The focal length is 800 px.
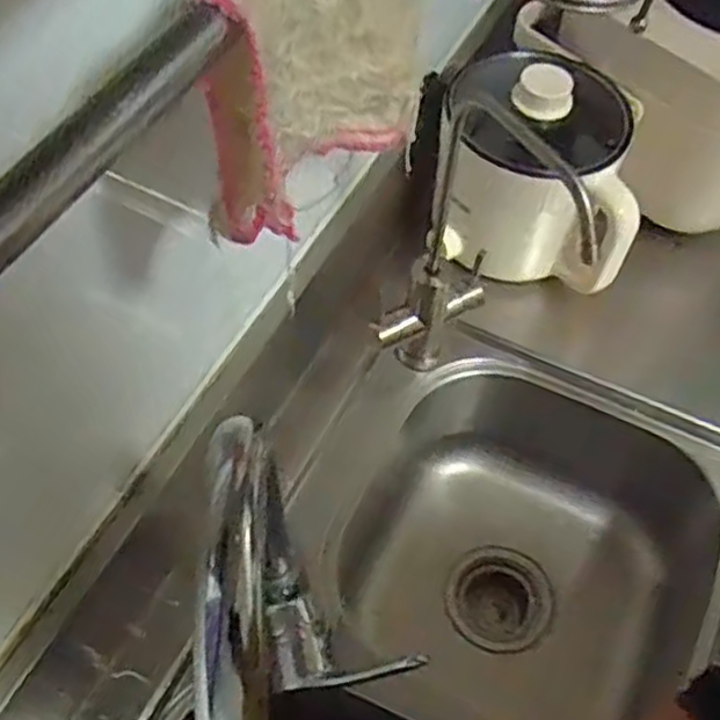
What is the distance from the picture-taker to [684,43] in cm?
69.2

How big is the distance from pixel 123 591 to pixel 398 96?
0.413 meters

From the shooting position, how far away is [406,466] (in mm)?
797

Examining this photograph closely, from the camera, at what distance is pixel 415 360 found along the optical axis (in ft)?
2.437

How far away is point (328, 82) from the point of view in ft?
1.094

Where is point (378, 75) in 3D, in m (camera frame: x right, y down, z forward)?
(0.009, -0.113, 0.342)

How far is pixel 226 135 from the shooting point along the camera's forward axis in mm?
317

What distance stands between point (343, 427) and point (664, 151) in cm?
41.5

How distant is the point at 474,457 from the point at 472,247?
0.211 meters

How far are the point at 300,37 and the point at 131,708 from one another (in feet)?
1.512

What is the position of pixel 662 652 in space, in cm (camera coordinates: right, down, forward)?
(34.4, 33.3, 85.7)

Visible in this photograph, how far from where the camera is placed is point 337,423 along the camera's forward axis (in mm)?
760

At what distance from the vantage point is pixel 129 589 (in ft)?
1.926

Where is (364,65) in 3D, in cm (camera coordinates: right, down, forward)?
(0.3, -11.5, 33.5)

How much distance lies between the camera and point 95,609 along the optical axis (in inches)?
22.52

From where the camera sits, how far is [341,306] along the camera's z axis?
744 millimetres

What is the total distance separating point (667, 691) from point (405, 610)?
1.022ft
